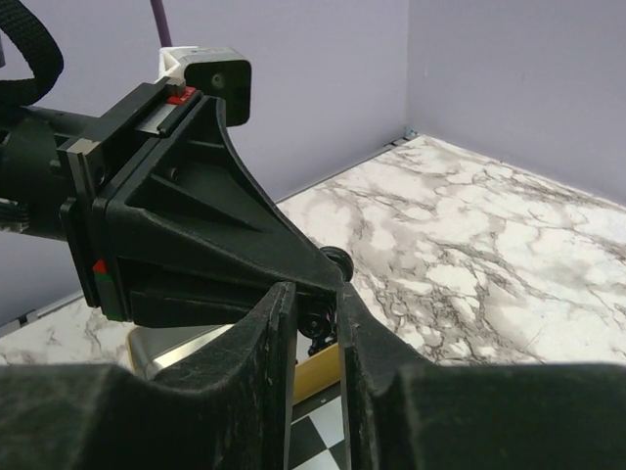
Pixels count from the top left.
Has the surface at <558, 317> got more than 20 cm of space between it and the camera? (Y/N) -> Y
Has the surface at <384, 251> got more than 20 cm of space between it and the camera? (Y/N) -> Y
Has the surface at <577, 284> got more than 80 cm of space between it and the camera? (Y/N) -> N
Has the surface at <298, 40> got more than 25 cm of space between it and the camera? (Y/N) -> Y
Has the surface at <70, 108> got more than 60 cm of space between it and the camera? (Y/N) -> N
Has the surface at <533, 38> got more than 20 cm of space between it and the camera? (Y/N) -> Y
